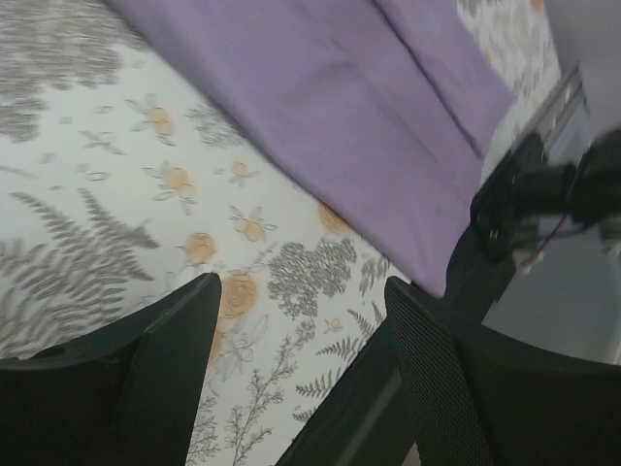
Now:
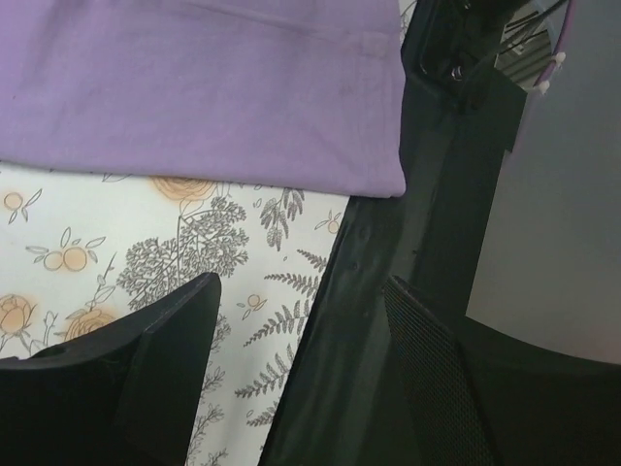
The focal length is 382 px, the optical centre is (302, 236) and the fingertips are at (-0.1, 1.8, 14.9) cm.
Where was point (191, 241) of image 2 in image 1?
[321, 260]
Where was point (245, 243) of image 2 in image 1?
[348, 279]
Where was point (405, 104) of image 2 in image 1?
[461, 238]
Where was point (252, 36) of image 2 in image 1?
[410, 148]
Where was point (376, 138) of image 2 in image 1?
[441, 251]
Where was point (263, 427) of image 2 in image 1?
[300, 423]
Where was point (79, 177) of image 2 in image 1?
[282, 175]
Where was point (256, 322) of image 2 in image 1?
[330, 340]
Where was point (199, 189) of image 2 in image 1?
[339, 226]
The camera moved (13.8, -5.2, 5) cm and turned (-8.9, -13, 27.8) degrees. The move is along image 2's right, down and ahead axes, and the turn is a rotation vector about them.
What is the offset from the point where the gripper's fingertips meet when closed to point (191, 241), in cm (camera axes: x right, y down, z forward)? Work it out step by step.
Same point in image 1: (321, 260)
Lens distortion: small
Without the rotation = (321, 260) rotated by (8.9, 13, -27.8) degrees = (402, 169)
Disparity in x = 402 - 191 = 211 px
Pixels from centre = 402 - 302 = 100 px
Depth = (focal length * move right - pixels from centre * move ahead) / disparity = (382 * 13.8 - 100 * 5) / 211 = (5271.6 - 500) / 211 = 4771.6 / 211 = 22.6 cm
Right of the camera = (x - centre x) * depth / focal length = (191 - 302) * 22.6 / 382 = -6.6 cm
Down from the camera = (y - centre y) * depth / focal length = (241 - 236) * 22.6 / 382 = 0.3 cm
Offset = (right, down, depth) - fingertips = (-6.6, 0.3, 22.6) - (-0.1, 1.8, 14.9) = (-6.5, -1.5, 7.7) cm
Between the fingers? no
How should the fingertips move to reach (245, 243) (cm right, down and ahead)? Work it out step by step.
Same point in image 1: (348, 279)
Lens distortion: small
Without the rotation = (348, 279) rotated by (8.9, 13, -27.8) degrees = (438, 173)
Disparity in x = 438 - 245 = 193 px
Pixels from centre = 438 - 302 = 136 px
Depth = (focal length * move right - pixels from centre * move ahead) / disparity = (382 * 13.8 - 136 * 5) / 193 = (5271.6 - 680) / 193 = 4591.6 / 193 = 23.8 cm
Right of the camera = (x - centre x) * depth / focal length = (245 - 302) * 23.8 / 382 = -3.6 cm
Down from the camera = (y - centre y) * depth / focal length = (243 - 236) * 23.8 / 382 = 0.4 cm
Offset = (right, down, depth) - fingertips = (-3.6, 0.4, 23.8) - (-0.1, 1.8, 14.9) = (-3.5, -1.4, 8.9) cm
Between the fingers? no
